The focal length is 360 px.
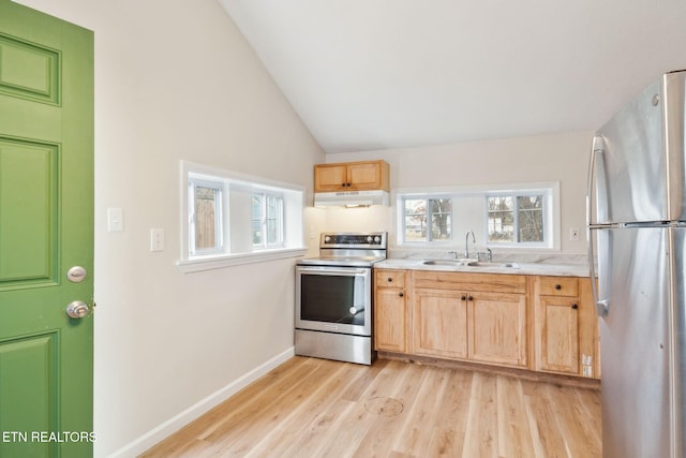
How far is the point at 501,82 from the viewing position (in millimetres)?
2766

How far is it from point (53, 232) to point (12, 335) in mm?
377

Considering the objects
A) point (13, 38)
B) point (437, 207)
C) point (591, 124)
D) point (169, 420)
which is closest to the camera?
point (13, 38)

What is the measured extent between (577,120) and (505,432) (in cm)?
254

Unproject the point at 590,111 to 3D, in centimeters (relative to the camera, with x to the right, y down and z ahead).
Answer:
(202, -97, 291)

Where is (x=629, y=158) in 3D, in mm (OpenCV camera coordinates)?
(990, -244, 1227)

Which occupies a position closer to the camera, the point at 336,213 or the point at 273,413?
the point at 273,413

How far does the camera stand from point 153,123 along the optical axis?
1.97 m

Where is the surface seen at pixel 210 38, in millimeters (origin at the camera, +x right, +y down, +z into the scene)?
(-888, -1280, 2383)

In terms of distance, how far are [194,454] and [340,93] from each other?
2798mm

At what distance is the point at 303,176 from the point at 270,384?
193cm

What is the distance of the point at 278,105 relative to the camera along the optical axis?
10.3ft

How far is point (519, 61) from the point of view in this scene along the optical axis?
8.42 feet

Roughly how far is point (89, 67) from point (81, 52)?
6 cm

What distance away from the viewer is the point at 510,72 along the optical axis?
2.67 m

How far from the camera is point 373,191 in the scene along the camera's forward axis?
354 centimetres

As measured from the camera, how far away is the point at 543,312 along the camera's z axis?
273 cm

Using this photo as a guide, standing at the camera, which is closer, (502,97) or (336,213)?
(502,97)

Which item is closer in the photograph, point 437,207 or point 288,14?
point 288,14

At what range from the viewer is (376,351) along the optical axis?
3318 millimetres

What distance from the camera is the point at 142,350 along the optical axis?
191cm

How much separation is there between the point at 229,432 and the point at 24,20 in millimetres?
2157

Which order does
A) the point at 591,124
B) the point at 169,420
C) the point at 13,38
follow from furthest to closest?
the point at 591,124
the point at 169,420
the point at 13,38
